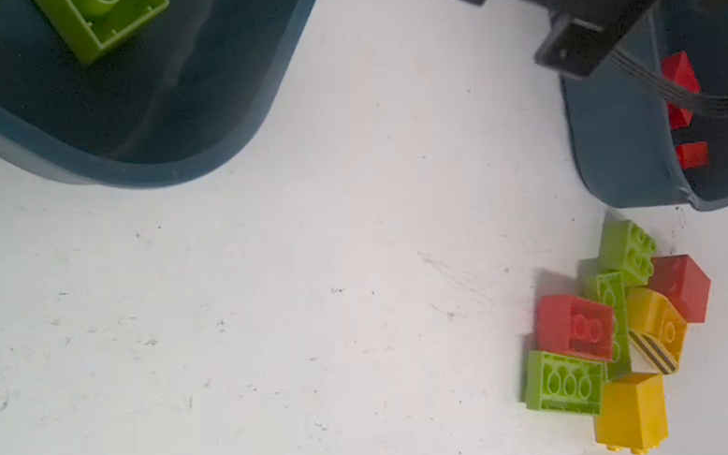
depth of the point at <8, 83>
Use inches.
It's 8.1 inches away.
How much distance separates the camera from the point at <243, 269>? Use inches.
The point at <243, 269> sits about 10.1 inches away.
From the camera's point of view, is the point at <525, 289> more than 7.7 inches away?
yep
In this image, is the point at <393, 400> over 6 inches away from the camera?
yep
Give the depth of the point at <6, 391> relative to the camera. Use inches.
The point at <6, 391> sits about 7.7 inches away.
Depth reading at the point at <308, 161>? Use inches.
It's 11.2 inches away.
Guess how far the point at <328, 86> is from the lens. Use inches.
11.7 inches, roughly.
